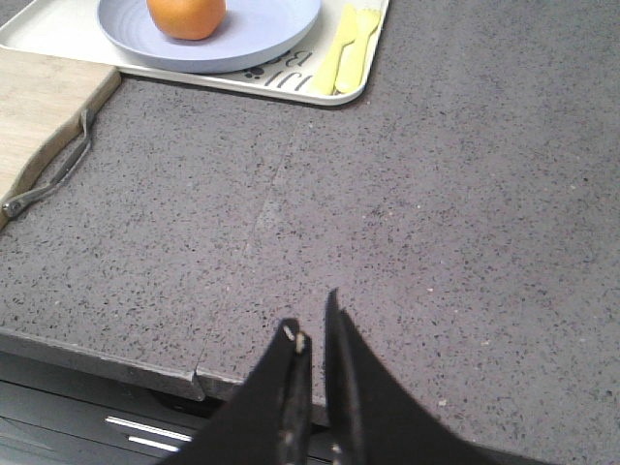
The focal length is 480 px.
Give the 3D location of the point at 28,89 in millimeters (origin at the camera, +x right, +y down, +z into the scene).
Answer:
(-242, -114, 418)

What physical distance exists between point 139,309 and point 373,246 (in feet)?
0.524

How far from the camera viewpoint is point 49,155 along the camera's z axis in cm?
38.1

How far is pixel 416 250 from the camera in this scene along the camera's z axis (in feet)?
1.084

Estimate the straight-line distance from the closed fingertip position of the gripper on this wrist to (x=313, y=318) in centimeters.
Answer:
18.4

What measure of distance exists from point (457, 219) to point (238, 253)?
0.523 ft

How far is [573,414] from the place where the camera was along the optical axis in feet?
0.861

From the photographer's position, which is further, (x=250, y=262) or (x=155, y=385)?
(x=250, y=262)

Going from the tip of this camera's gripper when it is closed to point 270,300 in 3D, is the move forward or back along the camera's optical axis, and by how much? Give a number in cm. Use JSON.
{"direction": "forward", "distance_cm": 18.9}

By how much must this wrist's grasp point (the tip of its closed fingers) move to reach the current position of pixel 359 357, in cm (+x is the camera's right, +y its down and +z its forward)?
(0.7, -0.6, -2.6)

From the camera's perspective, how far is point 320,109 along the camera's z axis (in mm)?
426

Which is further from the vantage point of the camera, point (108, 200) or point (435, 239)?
point (108, 200)

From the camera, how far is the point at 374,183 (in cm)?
37.0

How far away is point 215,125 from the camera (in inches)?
16.24

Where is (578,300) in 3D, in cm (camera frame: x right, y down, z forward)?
(17.3, 5.0, 30.6)

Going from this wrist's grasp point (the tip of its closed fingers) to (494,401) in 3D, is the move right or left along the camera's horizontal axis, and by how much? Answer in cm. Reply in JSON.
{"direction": "right", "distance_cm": 10.1}

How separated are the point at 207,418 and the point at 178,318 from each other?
0.777 ft

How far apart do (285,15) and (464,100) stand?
21.8 centimetres

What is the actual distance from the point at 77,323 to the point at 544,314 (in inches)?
11.42

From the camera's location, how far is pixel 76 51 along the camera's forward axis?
1.565 feet

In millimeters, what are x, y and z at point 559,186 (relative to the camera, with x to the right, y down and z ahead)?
(193, -27, 368)

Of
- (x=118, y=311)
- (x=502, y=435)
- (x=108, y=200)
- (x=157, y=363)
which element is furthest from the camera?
(x=108, y=200)

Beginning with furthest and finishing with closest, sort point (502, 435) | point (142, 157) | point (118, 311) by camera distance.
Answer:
1. point (142, 157)
2. point (118, 311)
3. point (502, 435)

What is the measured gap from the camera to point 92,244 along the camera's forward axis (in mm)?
334

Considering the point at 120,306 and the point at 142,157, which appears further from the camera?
the point at 142,157

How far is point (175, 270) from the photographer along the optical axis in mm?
320

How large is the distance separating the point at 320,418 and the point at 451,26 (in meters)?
0.430
